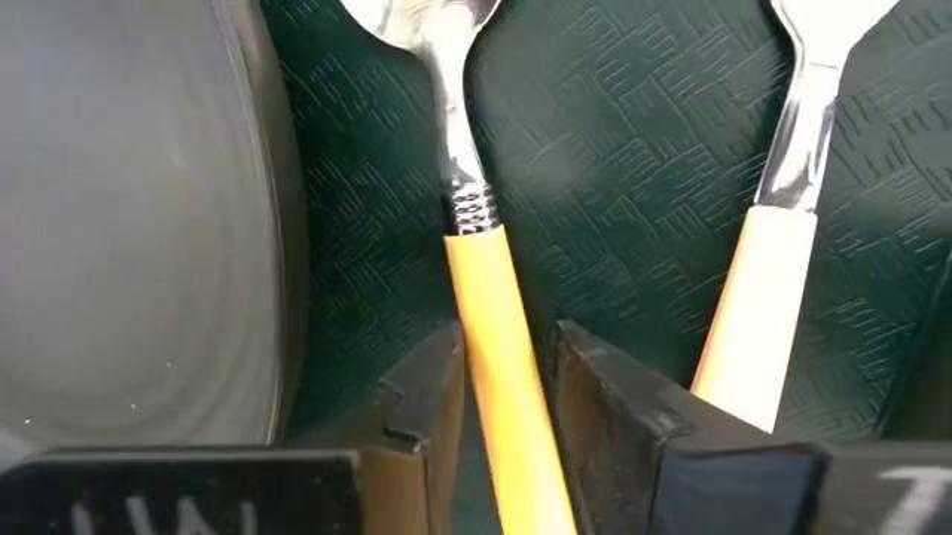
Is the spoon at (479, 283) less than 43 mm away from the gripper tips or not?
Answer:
yep
